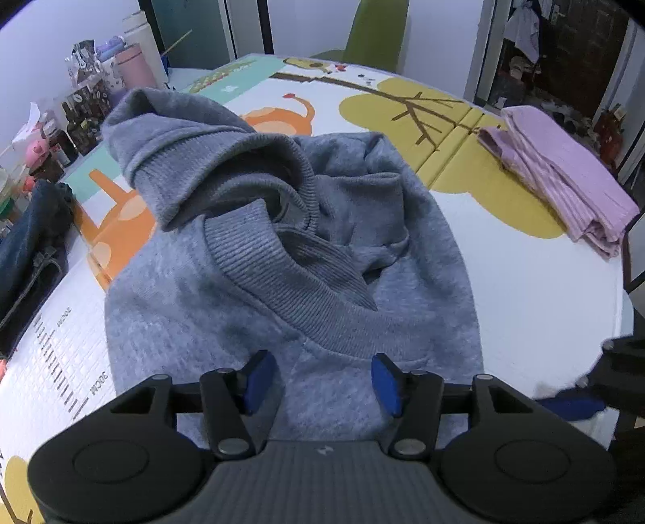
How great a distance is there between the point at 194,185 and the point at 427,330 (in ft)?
0.532

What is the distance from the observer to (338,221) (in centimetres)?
20.5

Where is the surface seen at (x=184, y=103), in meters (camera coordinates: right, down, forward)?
(-0.084, -0.109, 0.144)

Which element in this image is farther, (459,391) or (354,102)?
(354,102)

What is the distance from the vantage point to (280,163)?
0.158 meters

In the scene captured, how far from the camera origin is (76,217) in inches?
13.63

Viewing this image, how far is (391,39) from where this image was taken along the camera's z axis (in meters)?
1.007

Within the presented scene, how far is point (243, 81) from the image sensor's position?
511 mm

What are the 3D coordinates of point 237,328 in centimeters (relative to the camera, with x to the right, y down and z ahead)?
(-4.2, 2.1, 14.2)

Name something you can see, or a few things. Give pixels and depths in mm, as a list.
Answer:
- cartoon-printed mat [484,250]: 268 mm
- folded lilac garment [564,181]: 272 mm
- crumpled grey sweatshirt [250,290]: 135 mm
- play mat [524,302]: 239 mm

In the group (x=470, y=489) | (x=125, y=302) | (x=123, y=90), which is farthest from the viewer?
(x=123, y=90)

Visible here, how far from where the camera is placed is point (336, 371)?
16.0 cm

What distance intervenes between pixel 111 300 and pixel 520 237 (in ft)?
1.205

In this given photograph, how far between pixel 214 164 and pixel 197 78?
67.8 centimetres

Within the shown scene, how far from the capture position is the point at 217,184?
132 millimetres

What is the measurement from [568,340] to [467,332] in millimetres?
141

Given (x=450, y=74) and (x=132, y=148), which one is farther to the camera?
(x=450, y=74)

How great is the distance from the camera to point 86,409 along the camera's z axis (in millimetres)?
202
